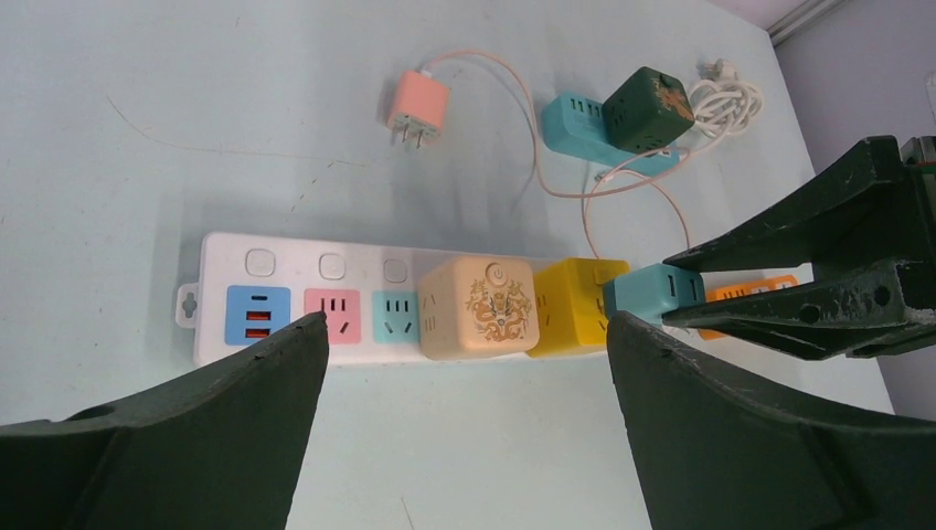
Passing an item from the spot of the yellow cube adapter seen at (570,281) to the spot of the white power strip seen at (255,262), which image direction does it move: left or right?
left

Moving the yellow cube adapter only sideways to close the gap with the white power strip, does it go left or right?
left

